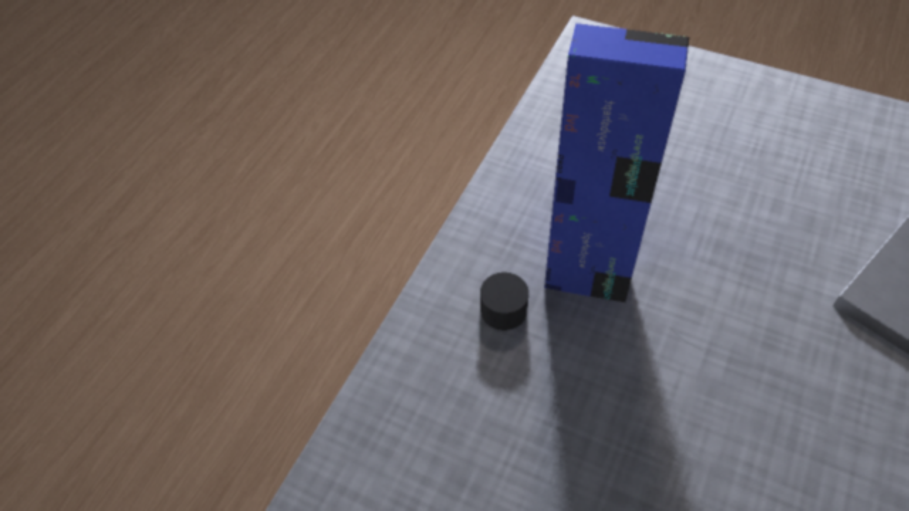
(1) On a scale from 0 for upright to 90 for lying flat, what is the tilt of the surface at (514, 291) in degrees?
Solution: approximately 90°
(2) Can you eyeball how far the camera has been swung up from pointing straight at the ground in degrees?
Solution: approximately 36°
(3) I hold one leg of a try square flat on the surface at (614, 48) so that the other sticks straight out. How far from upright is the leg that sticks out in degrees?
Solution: approximately 0°
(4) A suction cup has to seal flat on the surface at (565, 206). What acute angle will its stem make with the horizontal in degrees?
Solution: approximately 0°
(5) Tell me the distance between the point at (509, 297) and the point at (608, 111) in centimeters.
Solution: approximately 14 cm
